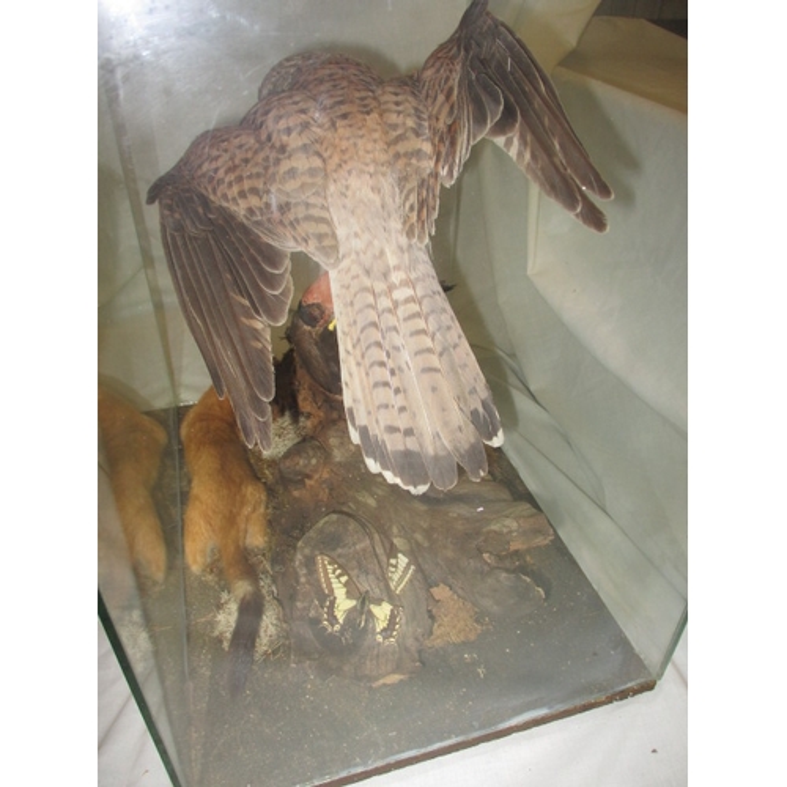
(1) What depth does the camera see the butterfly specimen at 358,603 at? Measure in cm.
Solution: 75.6 centimeters
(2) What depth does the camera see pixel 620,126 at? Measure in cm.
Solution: 72.9 centimeters
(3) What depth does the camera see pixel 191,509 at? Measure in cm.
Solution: 80.3 centimeters
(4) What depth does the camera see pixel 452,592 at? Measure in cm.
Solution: 78.7 centimeters
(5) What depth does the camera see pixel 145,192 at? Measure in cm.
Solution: 69.7 centimeters
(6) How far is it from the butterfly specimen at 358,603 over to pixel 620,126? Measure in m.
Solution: 0.355 meters
